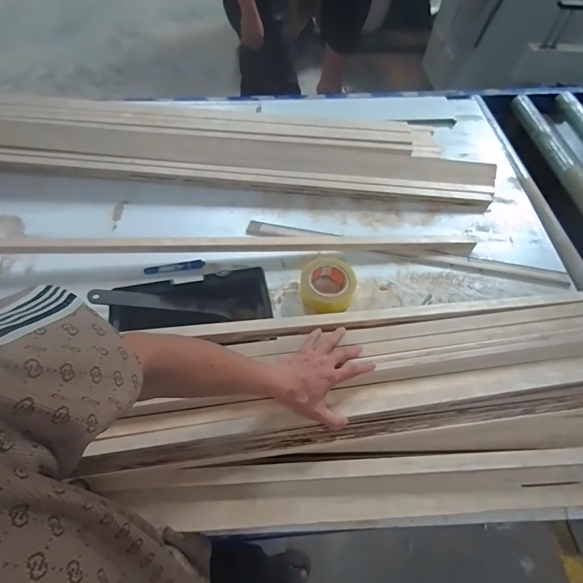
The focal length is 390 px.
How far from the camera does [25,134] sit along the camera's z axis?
1.046m

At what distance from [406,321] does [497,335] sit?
0.162 m

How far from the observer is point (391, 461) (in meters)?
0.622

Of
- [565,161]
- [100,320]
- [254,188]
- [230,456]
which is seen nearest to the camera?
[100,320]

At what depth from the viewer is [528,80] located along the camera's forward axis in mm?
1600

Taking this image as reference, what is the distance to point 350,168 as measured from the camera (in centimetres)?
104.8

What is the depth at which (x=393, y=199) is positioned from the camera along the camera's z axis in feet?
3.370

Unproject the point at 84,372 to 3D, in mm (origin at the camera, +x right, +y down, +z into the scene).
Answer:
(-154, 61, 287)

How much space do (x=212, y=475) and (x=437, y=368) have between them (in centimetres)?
40.7

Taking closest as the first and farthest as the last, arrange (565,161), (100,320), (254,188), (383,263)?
(100,320), (383,263), (254,188), (565,161)

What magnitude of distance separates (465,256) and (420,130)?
46.4 cm

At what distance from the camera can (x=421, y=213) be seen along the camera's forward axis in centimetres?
101.5

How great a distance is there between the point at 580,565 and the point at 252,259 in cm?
143.6

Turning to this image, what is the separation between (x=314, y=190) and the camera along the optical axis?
1037mm

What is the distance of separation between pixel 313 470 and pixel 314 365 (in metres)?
0.166

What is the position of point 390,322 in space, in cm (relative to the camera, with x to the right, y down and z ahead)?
(18.5, 5.7, 71.7)

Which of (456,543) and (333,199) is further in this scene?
(456,543)

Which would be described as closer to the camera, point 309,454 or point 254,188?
point 309,454

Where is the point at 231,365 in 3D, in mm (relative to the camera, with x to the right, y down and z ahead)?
(-75, 94, 487)

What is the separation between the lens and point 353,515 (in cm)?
59.3

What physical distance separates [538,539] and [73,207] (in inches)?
67.13

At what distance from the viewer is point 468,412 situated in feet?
2.124
